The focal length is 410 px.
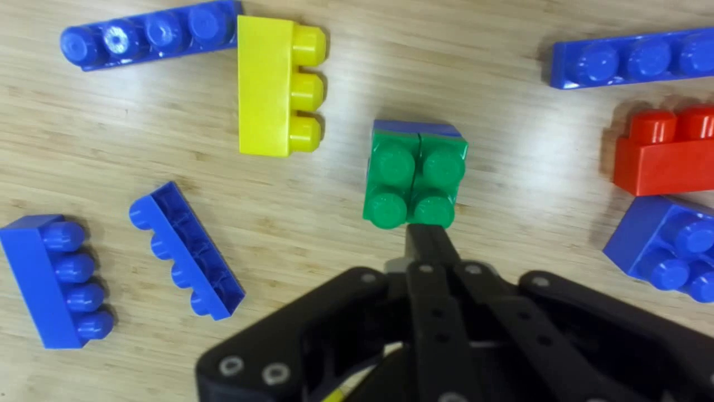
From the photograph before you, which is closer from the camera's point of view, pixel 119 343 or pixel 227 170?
pixel 227 170

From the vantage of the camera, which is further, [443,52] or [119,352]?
[119,352]

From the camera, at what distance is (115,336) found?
1.407 feet

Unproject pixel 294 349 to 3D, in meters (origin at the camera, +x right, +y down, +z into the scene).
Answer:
(-0.014, 0.033, 0.091)

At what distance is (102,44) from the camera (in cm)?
28.7

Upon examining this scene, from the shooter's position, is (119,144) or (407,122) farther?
(119,144)

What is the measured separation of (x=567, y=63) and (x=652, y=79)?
0.055 meters

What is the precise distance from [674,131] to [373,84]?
21.9 centimetres

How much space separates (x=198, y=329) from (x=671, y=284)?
41.9 centimetres

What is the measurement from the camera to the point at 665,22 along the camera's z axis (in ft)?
0.947

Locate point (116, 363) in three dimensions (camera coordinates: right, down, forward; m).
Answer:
(-0.259, 0.174, 0.444)

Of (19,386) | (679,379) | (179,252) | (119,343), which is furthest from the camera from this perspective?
(19,386)

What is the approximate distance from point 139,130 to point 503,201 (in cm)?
31.1

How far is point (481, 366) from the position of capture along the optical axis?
89 millimetres

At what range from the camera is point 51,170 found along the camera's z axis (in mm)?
360

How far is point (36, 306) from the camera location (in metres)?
0.373

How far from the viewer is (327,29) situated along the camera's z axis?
11.92 inches

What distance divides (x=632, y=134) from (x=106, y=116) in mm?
413

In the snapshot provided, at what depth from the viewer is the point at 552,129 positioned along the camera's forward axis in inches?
12.68

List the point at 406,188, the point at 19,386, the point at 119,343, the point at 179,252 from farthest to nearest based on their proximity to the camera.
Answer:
the point at 19,386 > the point at 119,343 > the point at 179,252 > the point at 406,188

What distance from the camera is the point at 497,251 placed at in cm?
36.8

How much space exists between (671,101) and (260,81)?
1.002 ft

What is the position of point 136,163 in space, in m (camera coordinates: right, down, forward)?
(-0.189, -0.034, 0.353)
